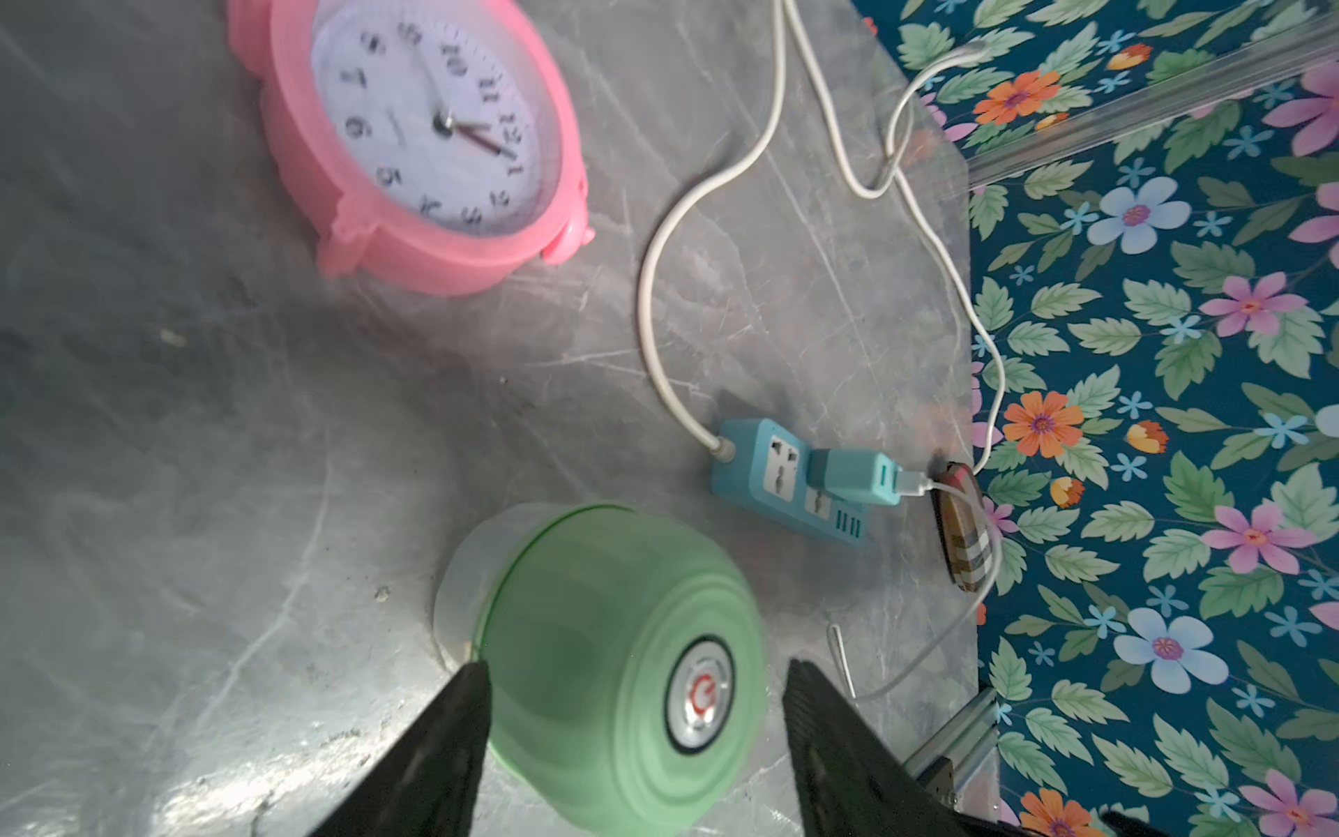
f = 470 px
The blue power strip located at [760, 480] and the small teal plug adapter located at [858, 475] sit about 2.6 in from each other.
The estimated depth of the mint-green grinder from the camera is 4.8 in.
The small teal plug adapter located at [858, 475] has a width of 1.3 in.
